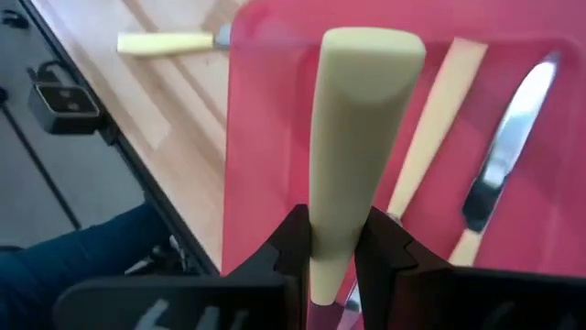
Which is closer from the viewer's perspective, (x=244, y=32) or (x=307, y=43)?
(x=244, y=32)

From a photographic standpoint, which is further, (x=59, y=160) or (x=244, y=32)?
(x=59, y=160)

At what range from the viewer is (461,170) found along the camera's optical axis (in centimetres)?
18.0

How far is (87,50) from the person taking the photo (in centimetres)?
32.4

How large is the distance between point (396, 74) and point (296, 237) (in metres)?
0.046

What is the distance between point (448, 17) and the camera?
0.177 m

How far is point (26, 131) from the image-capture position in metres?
1.969

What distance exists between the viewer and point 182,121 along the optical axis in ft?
0.905

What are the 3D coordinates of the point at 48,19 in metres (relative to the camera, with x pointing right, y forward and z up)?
(-0.293, 0.349, 0.175)

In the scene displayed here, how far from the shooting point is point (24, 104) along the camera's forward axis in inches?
76.57

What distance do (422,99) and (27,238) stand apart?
2.838 meters

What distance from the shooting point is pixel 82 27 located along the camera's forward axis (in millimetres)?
324

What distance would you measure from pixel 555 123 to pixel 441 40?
77 millimetres

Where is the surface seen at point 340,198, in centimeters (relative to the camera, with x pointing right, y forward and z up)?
(1.1, 7.6, -0.8)

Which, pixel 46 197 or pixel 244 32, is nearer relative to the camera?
pixel 244 32

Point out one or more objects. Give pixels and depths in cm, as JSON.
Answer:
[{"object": "handle", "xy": [334, 233], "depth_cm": 8.7}, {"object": "yellow-handled utensil", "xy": [352, 137], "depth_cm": 6.2}]

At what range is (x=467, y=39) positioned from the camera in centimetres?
17.2

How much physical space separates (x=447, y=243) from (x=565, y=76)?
111mm
